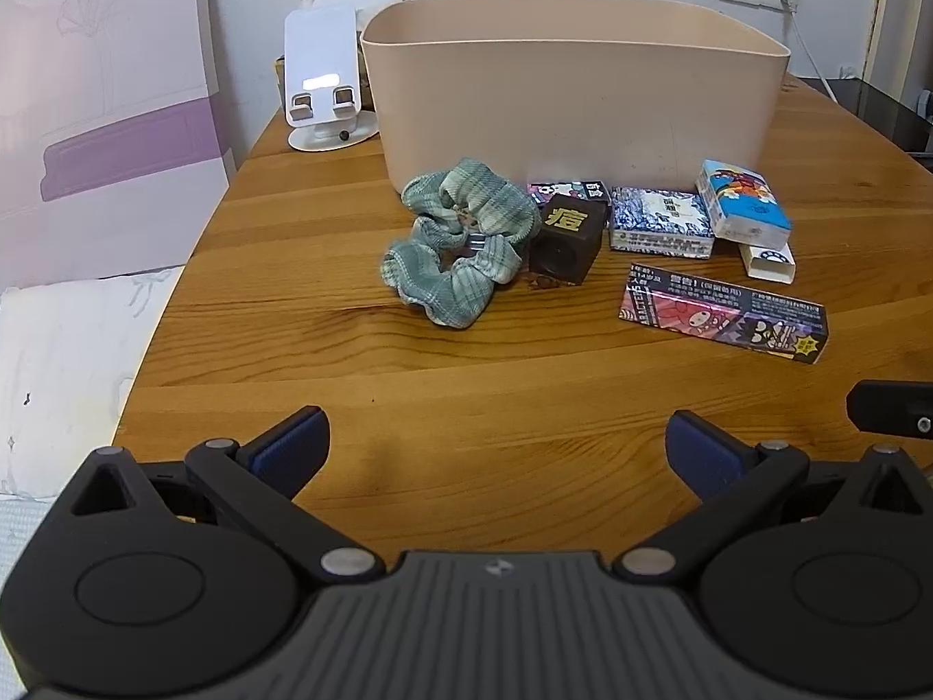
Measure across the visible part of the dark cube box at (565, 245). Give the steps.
True span ≈ 5.0 cm
Edge pixels: (556, 279), (579, 198)
Apparent span = √((579 - 556)² + (279 - 198)²) = 84 px
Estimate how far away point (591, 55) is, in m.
0.27
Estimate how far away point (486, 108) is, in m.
0.30
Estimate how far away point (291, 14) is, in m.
0.40
